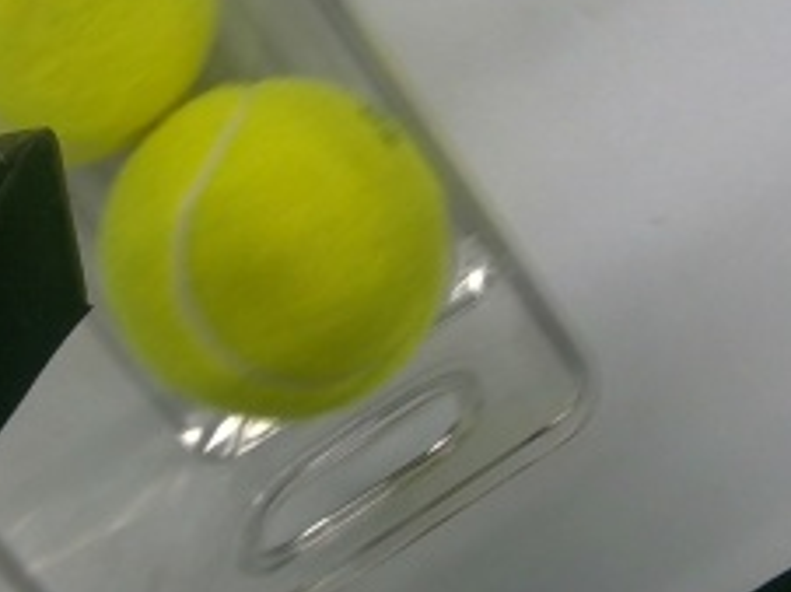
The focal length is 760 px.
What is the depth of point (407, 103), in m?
0.183
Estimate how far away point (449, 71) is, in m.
0.183
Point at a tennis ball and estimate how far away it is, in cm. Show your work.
Location: (274, 229)
Opposite edges: (274, 82), (274, 415)
Span in the image = 415 - 82 = 333 px
Physical span ≈ 6.2 cm
Distance from the camera = focal length · physical span / span in the image = 760 · 6.2 / 333 = 14.2 cm
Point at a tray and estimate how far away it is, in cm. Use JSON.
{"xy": [148, 509], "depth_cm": 19.6}
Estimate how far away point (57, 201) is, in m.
0.086
